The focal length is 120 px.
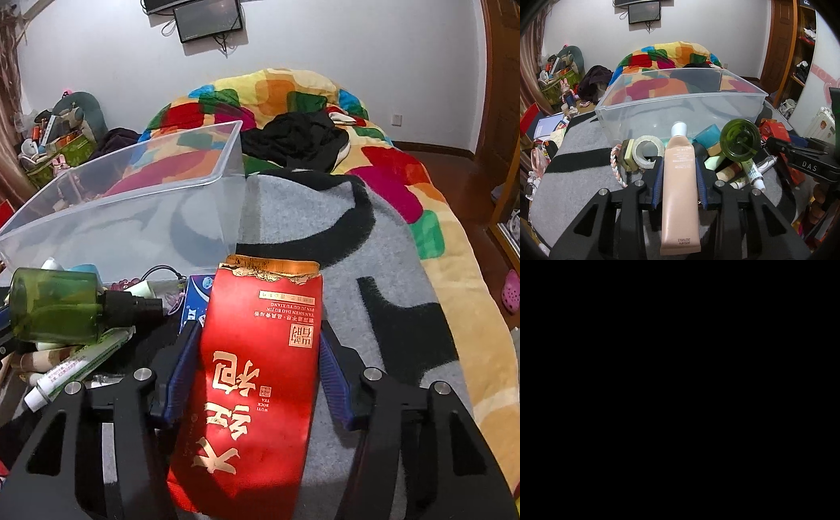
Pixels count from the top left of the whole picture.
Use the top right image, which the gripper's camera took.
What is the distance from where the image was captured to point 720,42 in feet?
4.780

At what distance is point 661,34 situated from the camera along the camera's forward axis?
1249 mm

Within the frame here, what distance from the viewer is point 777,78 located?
1.475m

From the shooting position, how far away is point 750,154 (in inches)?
3.72

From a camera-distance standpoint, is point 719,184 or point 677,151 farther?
point 677,151

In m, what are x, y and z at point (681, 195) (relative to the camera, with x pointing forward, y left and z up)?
(0.080, -0.001, -0.048)

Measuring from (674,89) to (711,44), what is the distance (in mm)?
1728

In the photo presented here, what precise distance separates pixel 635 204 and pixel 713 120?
0.153 metres

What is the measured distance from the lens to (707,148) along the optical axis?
146 mm

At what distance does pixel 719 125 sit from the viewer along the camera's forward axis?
0.188 meters

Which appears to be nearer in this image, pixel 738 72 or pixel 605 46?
pixel 605 46

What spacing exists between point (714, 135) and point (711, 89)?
203 mm

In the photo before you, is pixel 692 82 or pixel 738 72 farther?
pixel 738 72

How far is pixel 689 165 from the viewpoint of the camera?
0.103 meters

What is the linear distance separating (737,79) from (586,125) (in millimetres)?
334

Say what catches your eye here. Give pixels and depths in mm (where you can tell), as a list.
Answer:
- small white tube (752, 172): 106 mm
- clear plastic bin (680, 98)
- tape roll (647, 151): 132 mm
- green bottle (740, 144): 105 mm
- beige tube (680, 192): 82 mm

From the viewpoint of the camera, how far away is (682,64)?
79.6cm

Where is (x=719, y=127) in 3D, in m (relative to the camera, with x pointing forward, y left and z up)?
(0.190, -0.063, 0.003)
